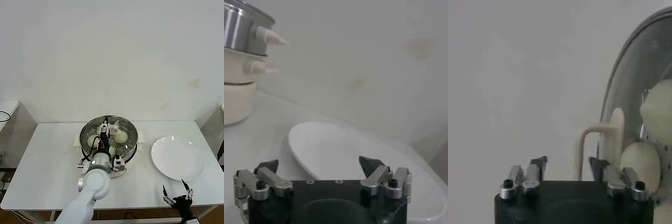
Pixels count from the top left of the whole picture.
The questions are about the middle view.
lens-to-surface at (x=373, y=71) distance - 0.707 metres
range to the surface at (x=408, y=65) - 0.705 metres
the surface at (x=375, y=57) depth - 0.697 metres
